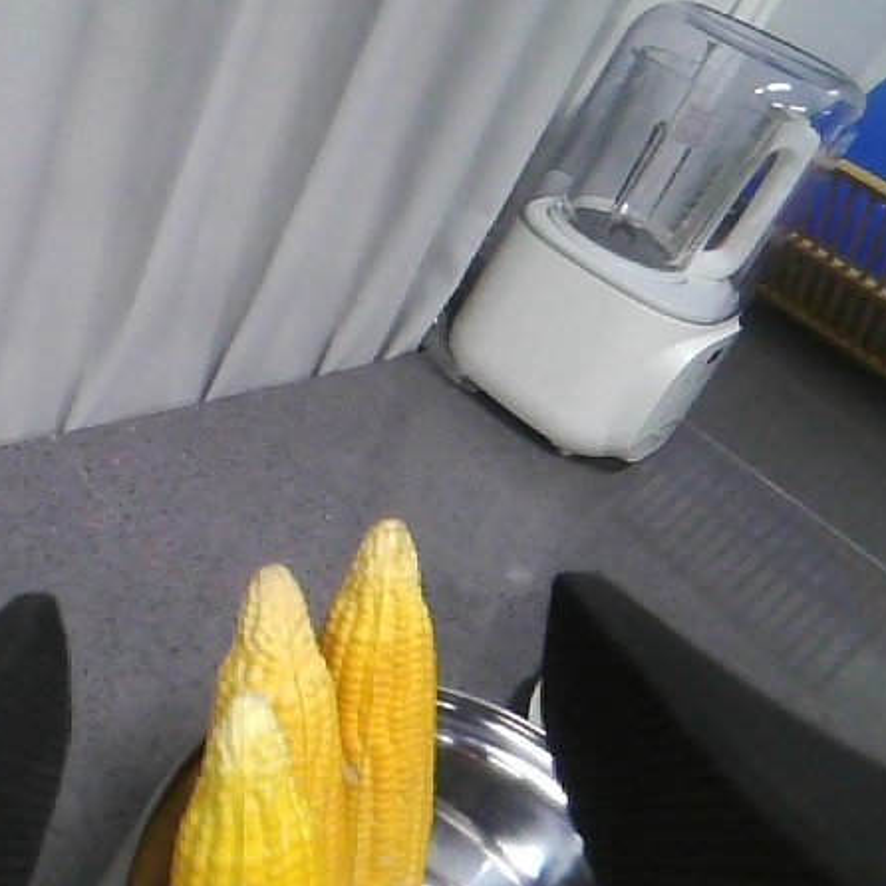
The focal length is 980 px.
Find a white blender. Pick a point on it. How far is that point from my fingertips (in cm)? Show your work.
Where the fingertips would meet: pixel (304, 649), depth ~ 12.0 cm
White blender: pixel (596, 324), depth ~ 82.2 cm
Ahead = object depth - fingertip depth = 82.2 - 12.0 = 70.2 cm
Right of the fingertips ~ 24.6 cm
Down from the fingertips ~ -9.6 cm
Total distance = sqrt(ahead**2 + right**2 + down**2) = sqrt(70.2**2 + 24.6**2 + (-9.6)**2) = 75.0 cm
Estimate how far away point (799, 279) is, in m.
1.33
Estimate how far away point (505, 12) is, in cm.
69.9
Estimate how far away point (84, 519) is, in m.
0.61
